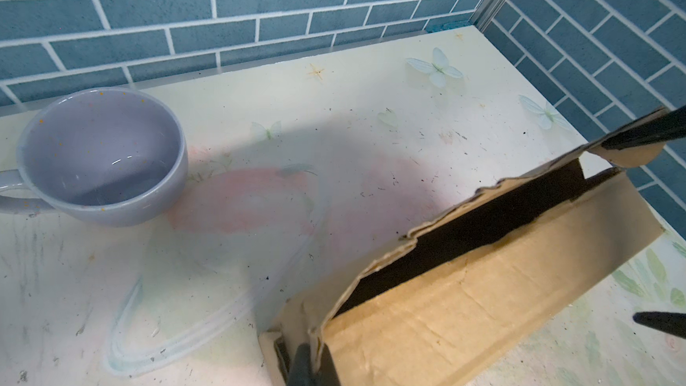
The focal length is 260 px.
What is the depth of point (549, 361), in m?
0.310
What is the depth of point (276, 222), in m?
0.310
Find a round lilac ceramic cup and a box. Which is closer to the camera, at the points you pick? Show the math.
Round lilac ceramic cup: pixel (102, 151), depth ≈ 27.5 cm
Box: pixel (413, 318), depth ≈ 11.7 cm
Comparison: 11.7 < 27.5
Closer: box
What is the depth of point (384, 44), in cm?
50.9
